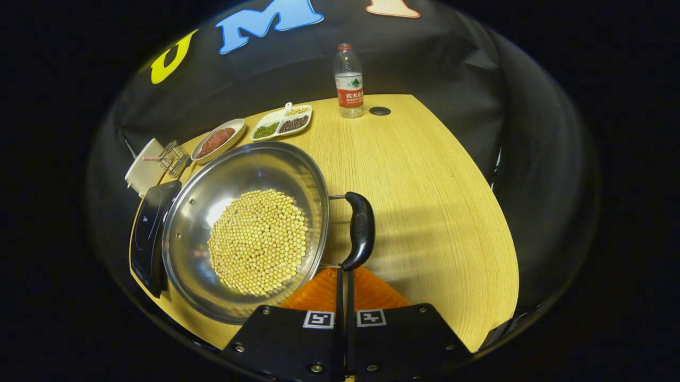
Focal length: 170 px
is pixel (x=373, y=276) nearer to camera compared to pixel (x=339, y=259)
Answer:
Yes.
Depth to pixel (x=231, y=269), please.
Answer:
Looks like 17.5 centimetres.
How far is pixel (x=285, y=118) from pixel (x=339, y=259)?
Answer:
41.3 centimetres
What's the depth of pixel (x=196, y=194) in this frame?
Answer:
It's about 21.8 centimetres away.
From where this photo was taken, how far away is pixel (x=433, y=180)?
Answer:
23.0 centimetres, roughly.
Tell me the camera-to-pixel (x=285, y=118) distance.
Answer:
Estimated at 39.7 centimetres.
